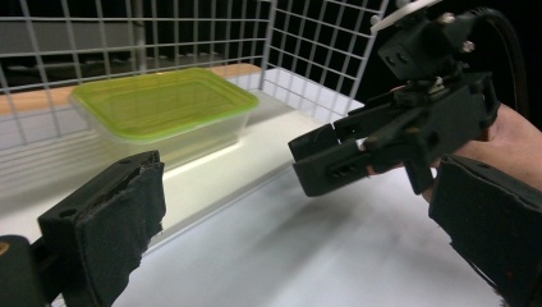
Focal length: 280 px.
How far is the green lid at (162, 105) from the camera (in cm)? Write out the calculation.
Physical size: about 14.7 cm
Opposite edges: (94, 115), (251, 93)
Size in pixels = sqrt((251 - 94)^2 + (115 - 93)^2) = 159 px
Depth = focal length * physical size / size in pixels = 280 * 14.7 / 159 = 25.9 cm
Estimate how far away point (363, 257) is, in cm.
23.2
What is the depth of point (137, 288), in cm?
17.8
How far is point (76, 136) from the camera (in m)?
0.27
